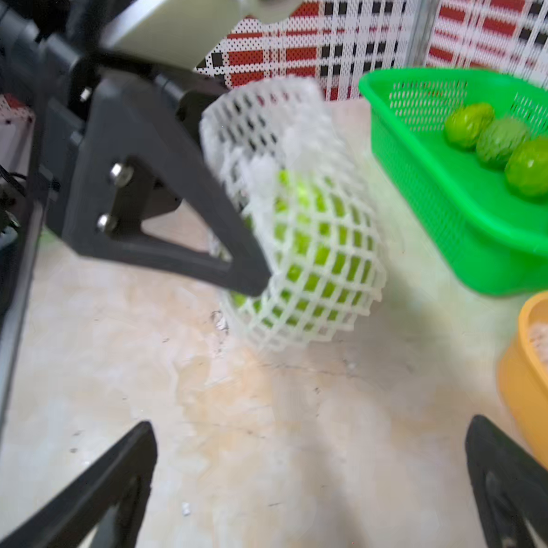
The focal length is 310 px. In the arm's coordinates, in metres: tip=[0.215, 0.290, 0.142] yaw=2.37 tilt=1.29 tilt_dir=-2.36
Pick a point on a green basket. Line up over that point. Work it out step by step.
Green basket: pixel (489, 230)
Going straight down, the gripper lands at: (289, 532)
Gap right in the image ≈ 0.141 m
Gap up in the image ≈ 0.156 m
Image right, in the arm's axes = (cos(yaw), sin(yaw)) = (cos(2.37), sin(2.37)) = (-0.717, 0.697)
Image up, in the arm's axes = (-sin(yaw), cos(yaw)) = (-0.697, -0.717)
Move = gap right · image right + gap up · image up = 0.141 · (-0.717, 0.697) + 0.156 · (-0.697, -0.717) = (-0.210, -0.014) m
Goal = tip + move = (0.215, 0.290) + (-0.210, -0.014) = (0.005, 0.276) m
Length of the move = √((-0.210)² + (-0.014)²) = 0.210 m
Lined up to begin with (within 0.02 m)? 0.210 ≥ 0.02, so no
